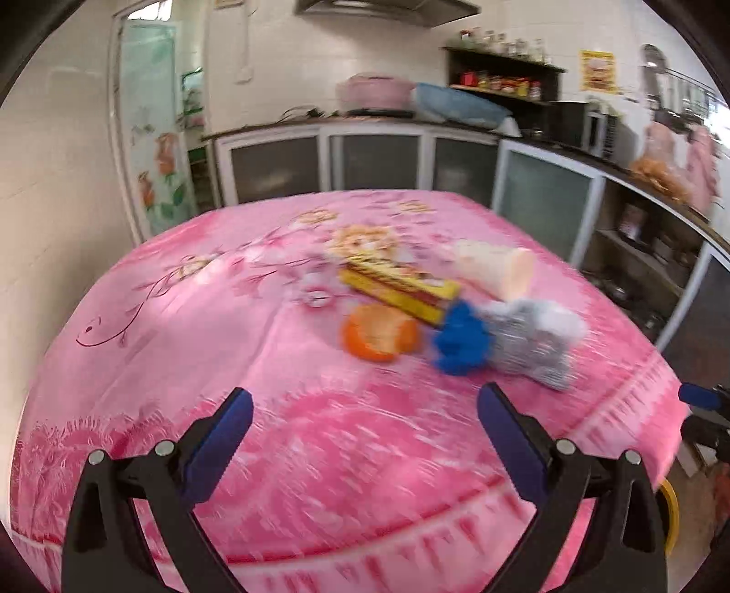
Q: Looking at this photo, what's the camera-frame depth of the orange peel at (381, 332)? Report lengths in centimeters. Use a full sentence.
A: The orange peel at (381, 332) appears at a camera distance of 23 cm.
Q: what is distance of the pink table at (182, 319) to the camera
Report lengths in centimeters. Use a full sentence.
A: Along the camera's viewing axis, the pink table at (182, 319) is 26 cm out.
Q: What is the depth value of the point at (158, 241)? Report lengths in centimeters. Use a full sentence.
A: Looking through the camera, the point at (158, 241) is about 44 cm away.
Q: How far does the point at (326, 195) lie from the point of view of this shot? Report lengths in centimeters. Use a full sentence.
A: From where the picture was taken, the point at (326, 195) is about 61 cm away.
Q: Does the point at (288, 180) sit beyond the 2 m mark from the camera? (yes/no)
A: No.
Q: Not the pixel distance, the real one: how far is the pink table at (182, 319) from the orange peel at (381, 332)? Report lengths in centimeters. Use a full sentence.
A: distance from the pink table at (182, 319) to the orange peel at (381, 332) is roughly 22 cm
